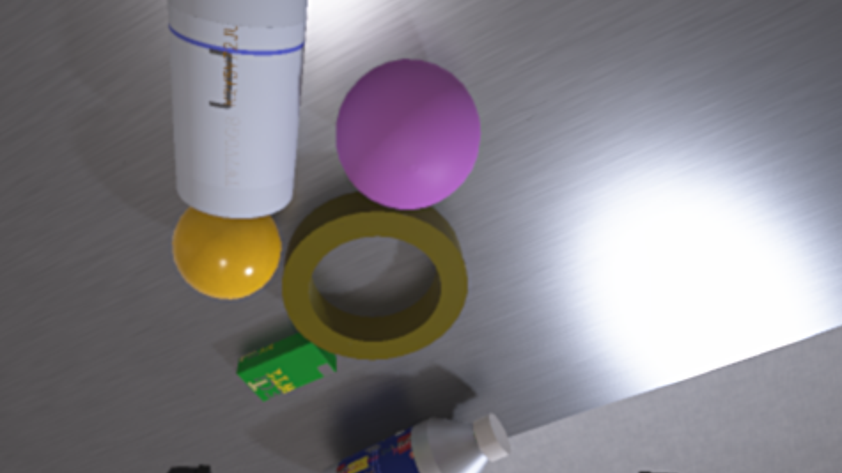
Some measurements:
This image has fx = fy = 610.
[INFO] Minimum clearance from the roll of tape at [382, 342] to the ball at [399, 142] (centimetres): 1.4
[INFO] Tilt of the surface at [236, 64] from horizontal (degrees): 6
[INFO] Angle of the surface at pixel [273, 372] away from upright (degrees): 90
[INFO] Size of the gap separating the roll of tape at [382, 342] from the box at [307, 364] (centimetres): 0.6
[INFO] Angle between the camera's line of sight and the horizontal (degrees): 57
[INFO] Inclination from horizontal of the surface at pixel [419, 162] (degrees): 7
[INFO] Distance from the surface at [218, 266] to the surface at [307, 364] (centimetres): 11.7
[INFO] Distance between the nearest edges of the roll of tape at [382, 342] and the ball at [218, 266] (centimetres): 0.5
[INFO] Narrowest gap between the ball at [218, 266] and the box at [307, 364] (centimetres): 6.2
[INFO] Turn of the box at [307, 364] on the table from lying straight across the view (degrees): 25
